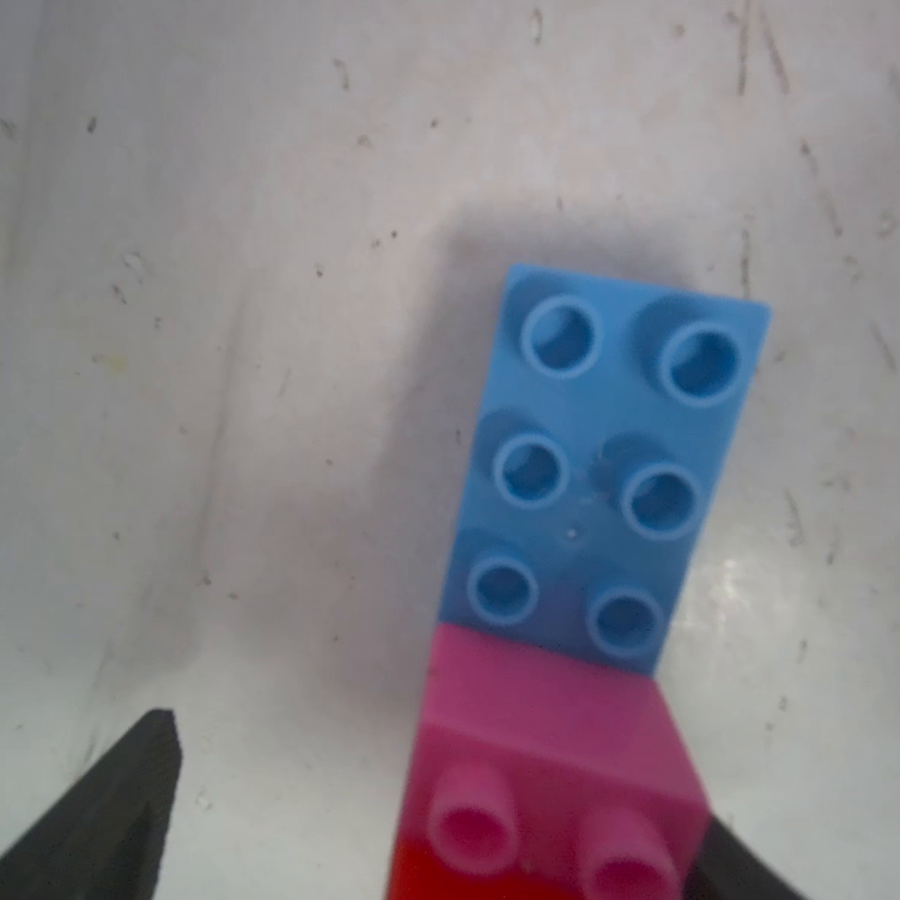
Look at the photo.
To line up with the pink brick, the gripper must shift right.
